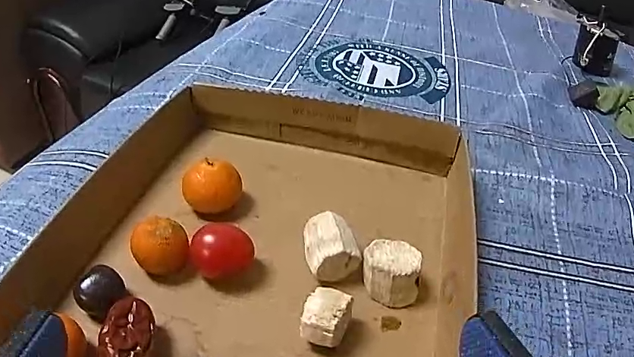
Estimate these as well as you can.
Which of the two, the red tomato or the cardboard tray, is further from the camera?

cardboard tray

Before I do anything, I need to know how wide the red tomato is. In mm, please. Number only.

33

